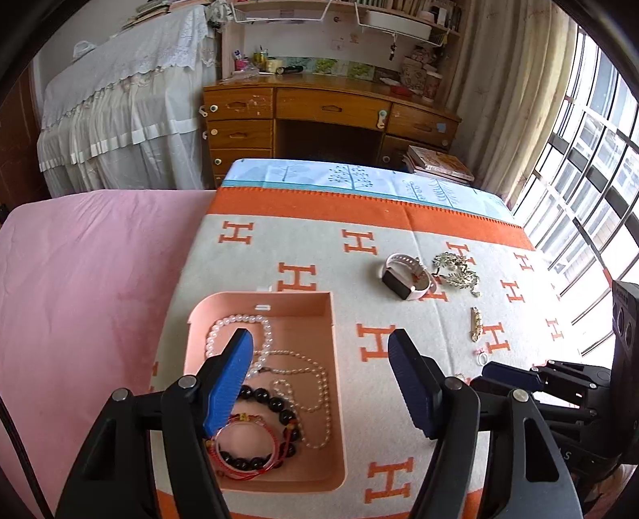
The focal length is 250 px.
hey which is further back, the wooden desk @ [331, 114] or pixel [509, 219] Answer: The wooden desk @ [331, 114]
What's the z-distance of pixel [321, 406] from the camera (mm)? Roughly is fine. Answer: Around 198 mm
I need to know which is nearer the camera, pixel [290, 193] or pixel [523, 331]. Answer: Pixel [523, 331]
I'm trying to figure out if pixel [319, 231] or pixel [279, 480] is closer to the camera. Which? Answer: Pixel [279, 480]
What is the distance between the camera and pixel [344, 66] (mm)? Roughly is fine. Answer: Around 1150 mm
